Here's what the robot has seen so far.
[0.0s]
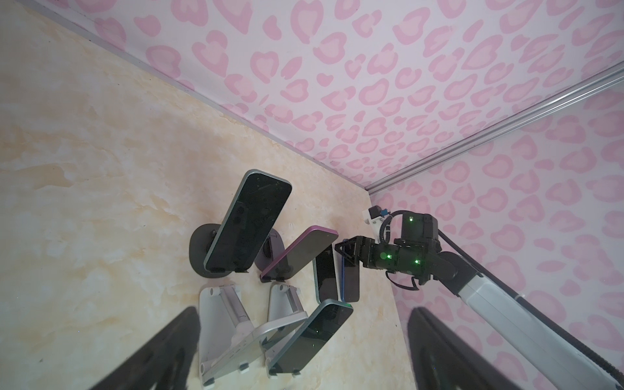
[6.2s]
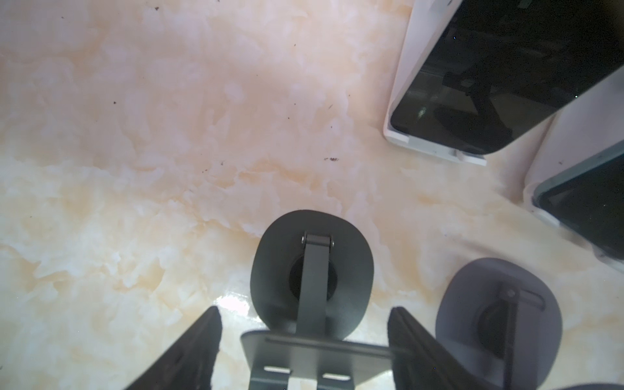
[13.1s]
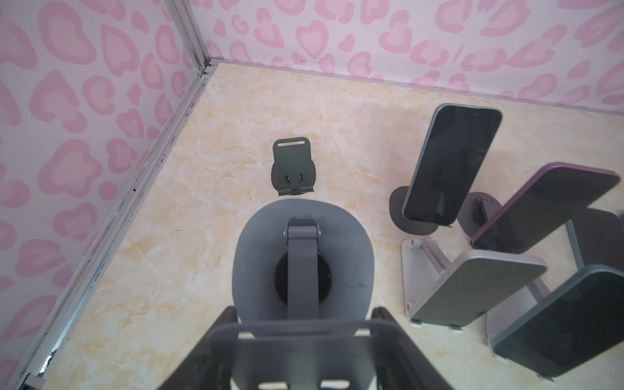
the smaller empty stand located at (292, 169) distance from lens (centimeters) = 34.8
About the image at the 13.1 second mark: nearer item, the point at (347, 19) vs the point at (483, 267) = point at (483, 267)
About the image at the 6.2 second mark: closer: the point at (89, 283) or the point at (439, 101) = point at (439, 101)
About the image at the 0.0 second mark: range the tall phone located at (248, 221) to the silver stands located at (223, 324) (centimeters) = 16.0
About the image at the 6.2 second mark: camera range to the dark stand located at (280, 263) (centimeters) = 14.3
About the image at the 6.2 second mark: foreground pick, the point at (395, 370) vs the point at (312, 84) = point at (395, 370)
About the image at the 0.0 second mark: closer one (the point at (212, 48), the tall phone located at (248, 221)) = tall phone located at (248, 221)
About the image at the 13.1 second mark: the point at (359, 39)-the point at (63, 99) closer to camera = point at (63, 99)
